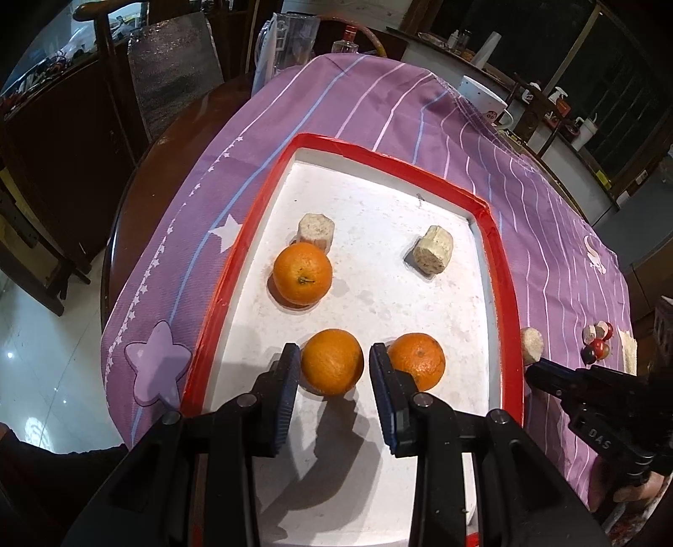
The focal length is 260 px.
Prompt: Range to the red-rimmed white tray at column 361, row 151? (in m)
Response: I'd estimate 0.206 m.

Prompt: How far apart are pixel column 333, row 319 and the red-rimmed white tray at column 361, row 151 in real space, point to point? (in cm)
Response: About 14.8 cm.

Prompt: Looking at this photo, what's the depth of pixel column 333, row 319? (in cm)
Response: Its depth is about 16.0 cm.

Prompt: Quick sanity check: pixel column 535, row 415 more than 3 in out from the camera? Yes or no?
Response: Yes

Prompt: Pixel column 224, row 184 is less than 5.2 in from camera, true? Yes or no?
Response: No

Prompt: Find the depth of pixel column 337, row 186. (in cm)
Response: Its depth is about 21.4 cm.

